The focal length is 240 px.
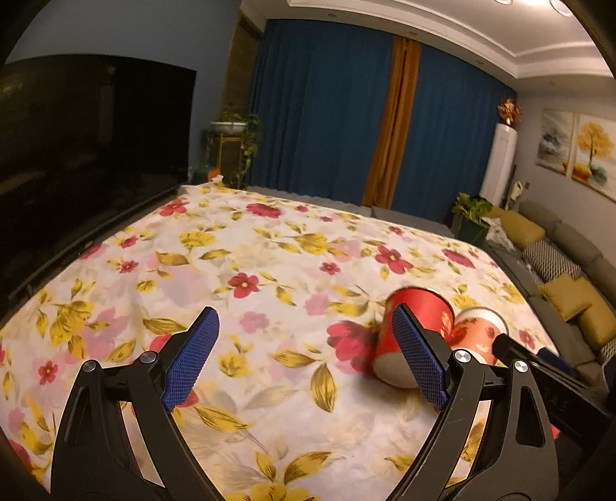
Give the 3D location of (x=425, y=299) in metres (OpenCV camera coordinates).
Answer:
(0.112, 0.046, 0.201)

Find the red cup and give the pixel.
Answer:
(421, 313)

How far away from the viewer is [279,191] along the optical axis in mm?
3034

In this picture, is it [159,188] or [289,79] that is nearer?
[159,188]

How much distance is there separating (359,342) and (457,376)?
0.166 m

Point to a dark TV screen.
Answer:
[75,154]

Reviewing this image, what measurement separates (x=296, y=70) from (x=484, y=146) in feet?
8.785

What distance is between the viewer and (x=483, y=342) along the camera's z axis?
15.3cm

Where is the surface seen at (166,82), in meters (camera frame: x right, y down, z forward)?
(-0.797, -0.945, 0.894)

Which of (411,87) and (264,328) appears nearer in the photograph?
(264,328)

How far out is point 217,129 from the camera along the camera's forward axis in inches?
64.14

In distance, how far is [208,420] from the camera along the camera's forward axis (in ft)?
0.417

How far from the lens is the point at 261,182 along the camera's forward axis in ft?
9.941

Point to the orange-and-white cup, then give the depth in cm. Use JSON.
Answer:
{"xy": [477, 331], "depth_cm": 16.4}

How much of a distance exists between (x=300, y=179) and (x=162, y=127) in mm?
2061

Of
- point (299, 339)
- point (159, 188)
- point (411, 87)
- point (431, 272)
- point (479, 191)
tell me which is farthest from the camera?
point (479, 191)

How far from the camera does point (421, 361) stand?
7.8cm

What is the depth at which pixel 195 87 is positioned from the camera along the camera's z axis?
1.391 m

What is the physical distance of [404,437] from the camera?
13.1cm

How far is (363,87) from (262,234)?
2.842 m
